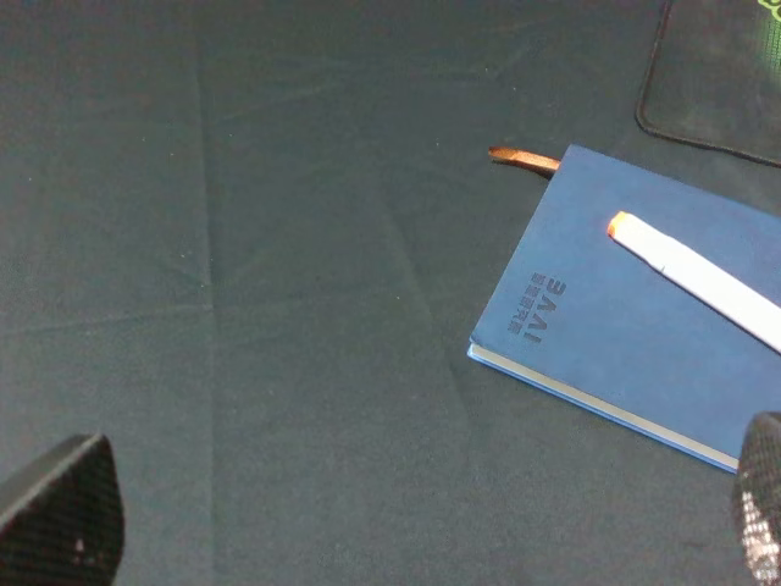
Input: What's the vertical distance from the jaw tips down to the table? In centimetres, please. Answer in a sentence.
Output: I'd estimate 22.9cm.
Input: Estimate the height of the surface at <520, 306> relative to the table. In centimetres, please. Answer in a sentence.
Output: Its height is 1.7cm.
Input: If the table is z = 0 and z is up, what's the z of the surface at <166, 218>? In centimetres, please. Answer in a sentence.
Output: Its height is 0.0cm.
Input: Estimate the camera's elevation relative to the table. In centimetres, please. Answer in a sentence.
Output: The camera is at 35.0cm.
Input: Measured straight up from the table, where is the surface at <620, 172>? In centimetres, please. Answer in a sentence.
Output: Its height is 1.6cm.
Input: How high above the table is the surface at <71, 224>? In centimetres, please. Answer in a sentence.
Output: It's 0.0cm up.
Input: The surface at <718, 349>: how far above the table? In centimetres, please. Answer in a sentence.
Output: Its height is 1.7cm.
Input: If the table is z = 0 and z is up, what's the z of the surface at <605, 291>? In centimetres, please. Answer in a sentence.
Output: It's 1.8cm up.
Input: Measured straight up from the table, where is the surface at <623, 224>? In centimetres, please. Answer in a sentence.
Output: Its height is 2.8cm.
